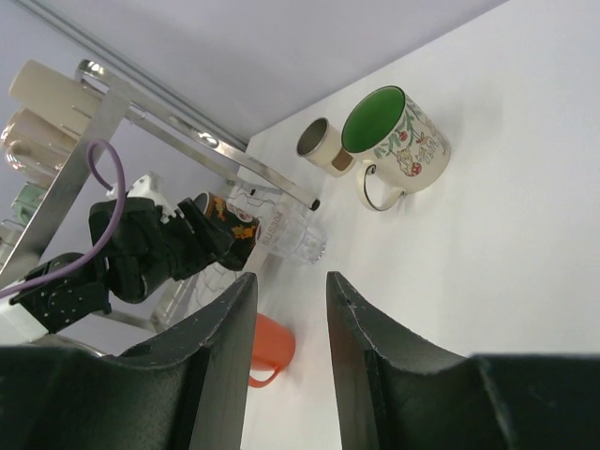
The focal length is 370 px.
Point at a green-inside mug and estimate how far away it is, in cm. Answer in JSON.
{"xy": [388, 135], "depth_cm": 42.8}
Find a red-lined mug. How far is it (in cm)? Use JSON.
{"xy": [274, 349], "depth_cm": 51.5}
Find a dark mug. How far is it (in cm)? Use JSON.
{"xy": [226, 216], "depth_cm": 60.3}
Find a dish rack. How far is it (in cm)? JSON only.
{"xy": [122, 100], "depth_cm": 49.5}
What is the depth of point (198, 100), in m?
0.968
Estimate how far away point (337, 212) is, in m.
0.617
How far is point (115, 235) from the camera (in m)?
0.421
